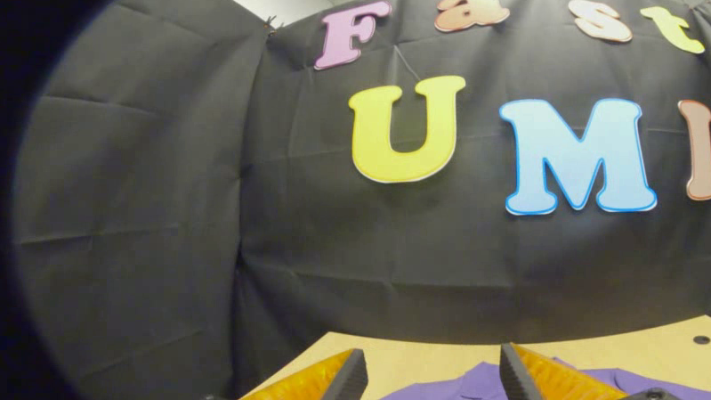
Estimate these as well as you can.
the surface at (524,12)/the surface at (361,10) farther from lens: The surface at (361,10)
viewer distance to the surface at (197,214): 95.4 cm
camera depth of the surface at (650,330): 35.8 cm
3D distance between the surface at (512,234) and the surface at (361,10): 114.6 cm
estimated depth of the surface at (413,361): 55.1 cm
